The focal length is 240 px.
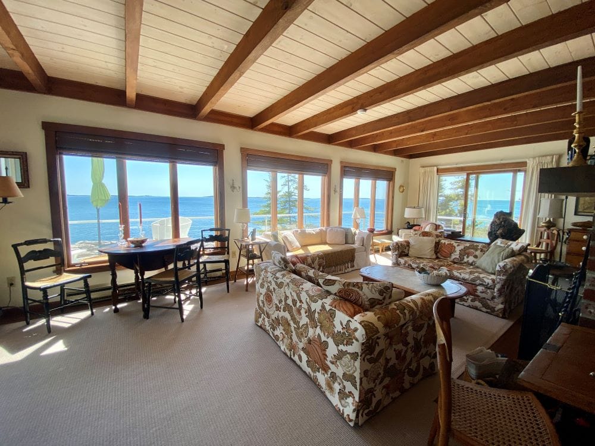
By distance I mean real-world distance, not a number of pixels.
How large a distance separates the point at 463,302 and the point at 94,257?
16.7 ft

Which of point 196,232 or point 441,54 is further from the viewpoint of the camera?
point 196,232

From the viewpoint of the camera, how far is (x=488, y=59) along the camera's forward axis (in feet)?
6.56

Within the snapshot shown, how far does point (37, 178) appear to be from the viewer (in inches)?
116

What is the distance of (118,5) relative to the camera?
5.65ft

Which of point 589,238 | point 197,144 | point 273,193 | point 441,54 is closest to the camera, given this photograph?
point 589,238

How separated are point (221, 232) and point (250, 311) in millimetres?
1624

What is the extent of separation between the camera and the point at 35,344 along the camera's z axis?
2316 mm

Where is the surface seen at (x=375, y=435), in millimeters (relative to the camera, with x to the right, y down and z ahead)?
(474, 1289, 1480)

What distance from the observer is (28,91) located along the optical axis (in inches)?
110

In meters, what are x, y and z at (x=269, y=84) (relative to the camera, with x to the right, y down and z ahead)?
(-0.33, -1.67, 2.94)

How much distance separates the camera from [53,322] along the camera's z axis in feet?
8.91

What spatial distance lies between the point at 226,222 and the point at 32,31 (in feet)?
9.54

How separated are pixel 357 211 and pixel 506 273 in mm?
3215

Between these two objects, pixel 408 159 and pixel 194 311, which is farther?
pixel 408 159

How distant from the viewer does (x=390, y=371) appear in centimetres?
164

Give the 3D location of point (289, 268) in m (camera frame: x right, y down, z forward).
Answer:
(-0.08, 0.44, 2.34)

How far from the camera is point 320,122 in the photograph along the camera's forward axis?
12.9 feet

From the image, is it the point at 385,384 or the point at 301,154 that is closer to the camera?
the point at 385,384

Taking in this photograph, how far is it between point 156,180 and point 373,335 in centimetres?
371

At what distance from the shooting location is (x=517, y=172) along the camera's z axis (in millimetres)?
5250

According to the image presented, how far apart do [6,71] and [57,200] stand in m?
1.44

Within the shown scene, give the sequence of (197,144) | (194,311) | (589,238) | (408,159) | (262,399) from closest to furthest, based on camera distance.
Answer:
1. (589,238)
2. (262,399)
3. (194,311)
4. (197,144)
5. (408,159)
